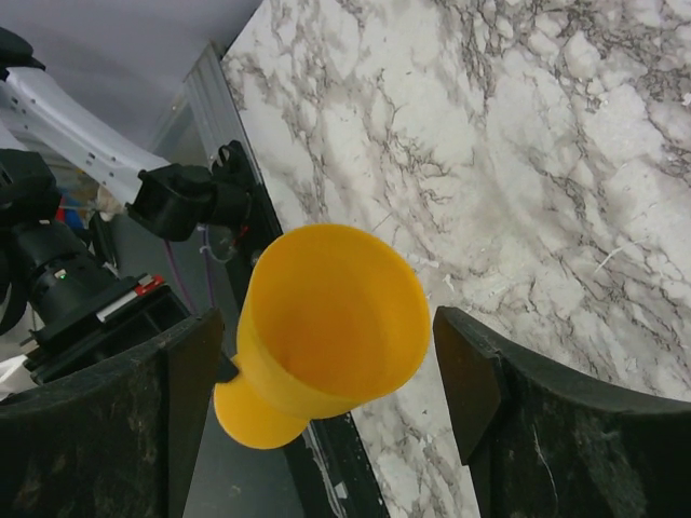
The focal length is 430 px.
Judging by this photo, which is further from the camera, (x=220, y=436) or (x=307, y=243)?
(x=220, y=436)

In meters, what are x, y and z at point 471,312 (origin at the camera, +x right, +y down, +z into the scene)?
(0.113, 0.047, 0.387)

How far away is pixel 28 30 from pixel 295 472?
0.677 m

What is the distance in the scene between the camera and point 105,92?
68.5cm

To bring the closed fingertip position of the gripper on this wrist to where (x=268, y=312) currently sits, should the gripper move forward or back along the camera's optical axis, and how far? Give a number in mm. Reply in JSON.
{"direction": "forward", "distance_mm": 63}

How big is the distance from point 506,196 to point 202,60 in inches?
22.24

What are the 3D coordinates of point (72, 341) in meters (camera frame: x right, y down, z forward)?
(-0.185, 0.054, 0.284)

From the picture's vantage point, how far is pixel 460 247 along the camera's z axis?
0.396 meters

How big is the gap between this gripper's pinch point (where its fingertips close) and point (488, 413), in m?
0.068

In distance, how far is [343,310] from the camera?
0.216 m

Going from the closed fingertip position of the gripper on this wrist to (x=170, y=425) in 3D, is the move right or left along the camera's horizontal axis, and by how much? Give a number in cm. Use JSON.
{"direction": "left", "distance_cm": 3.6}

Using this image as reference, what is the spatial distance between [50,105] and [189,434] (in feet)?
1.682

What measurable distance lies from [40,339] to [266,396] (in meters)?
0.170

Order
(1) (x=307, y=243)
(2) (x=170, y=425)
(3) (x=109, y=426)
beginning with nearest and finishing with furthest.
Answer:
(3) (x=109, y=426)
(2) (x=170, y=425)
(1) (x=307, y=243)

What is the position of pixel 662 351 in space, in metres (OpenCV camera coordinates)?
(0.222, 0.064, 0.296)

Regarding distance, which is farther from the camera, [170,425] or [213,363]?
[213,363]

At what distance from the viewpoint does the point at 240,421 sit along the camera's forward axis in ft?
0.959

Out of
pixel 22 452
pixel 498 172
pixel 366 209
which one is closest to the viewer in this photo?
pixel 22 452

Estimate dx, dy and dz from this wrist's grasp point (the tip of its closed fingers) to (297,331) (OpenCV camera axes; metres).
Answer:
(-0.019, 0.019, 0.072)

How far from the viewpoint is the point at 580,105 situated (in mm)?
334

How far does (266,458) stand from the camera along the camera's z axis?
555mm

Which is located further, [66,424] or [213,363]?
[213,363]

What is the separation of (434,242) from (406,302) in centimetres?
22.5

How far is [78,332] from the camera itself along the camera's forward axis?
28.4 centimetres

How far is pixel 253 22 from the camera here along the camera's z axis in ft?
2.005

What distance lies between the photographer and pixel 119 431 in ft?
0.258

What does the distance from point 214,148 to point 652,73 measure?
55.9cm
